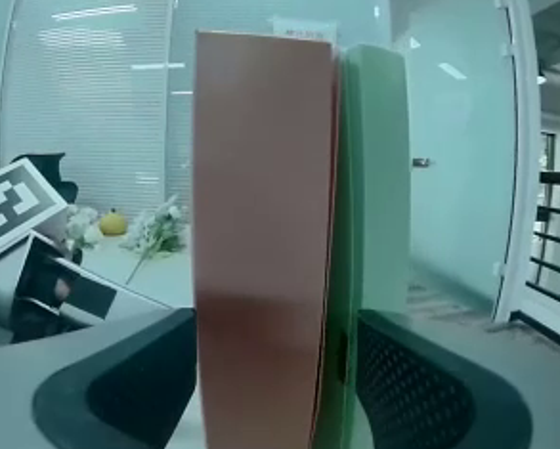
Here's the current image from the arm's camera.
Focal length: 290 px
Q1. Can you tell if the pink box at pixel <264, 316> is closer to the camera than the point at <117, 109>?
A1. yes

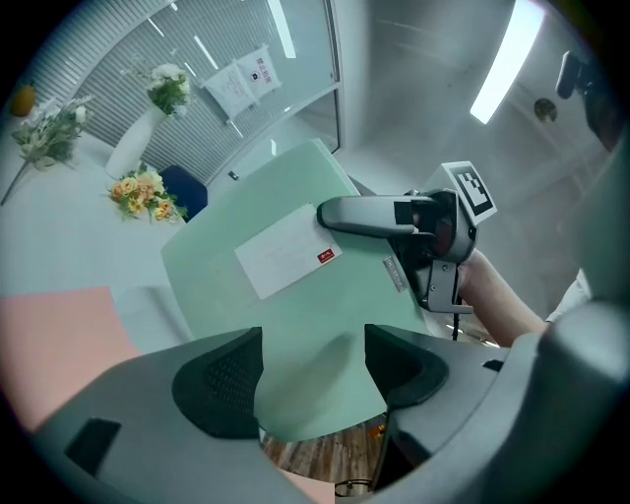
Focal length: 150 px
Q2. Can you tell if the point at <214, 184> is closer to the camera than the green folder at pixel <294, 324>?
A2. no

